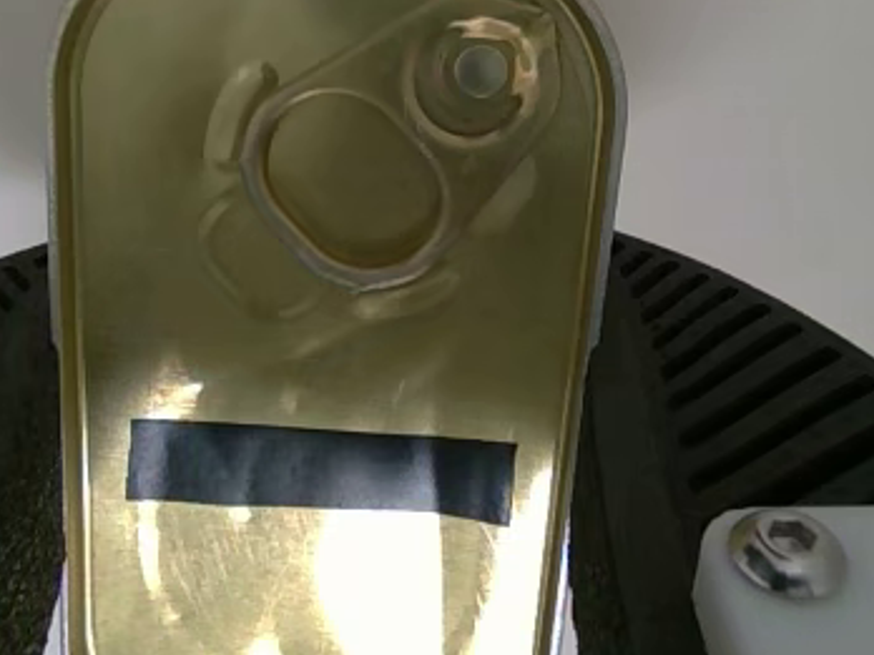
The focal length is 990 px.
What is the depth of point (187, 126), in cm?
9.2
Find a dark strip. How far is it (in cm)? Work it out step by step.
Location: (184, 460)
Edge pixels: (131, 458), (511, 483)
Apparent size = √((511 − 131)² + (483 − 458)²) = 381 px
Actual size ≈ 3.8 cm
Depth = focal length × actual size / apparent size = 990 × 3.8 / 381 = 9.9 cm
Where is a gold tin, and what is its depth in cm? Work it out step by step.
Location: (340, 129)
Edge pixels: (56, 337), (580, 374)
Apparent size = √((580 − 56)² + (374 − 337)²) = 525 px
Actual size ≈ 5.1 cm
Depth = focal length × actual size / apparent size = 990 × 5.1 / 525 = 9.6 cm
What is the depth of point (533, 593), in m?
0.10
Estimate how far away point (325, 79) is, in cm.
9.2
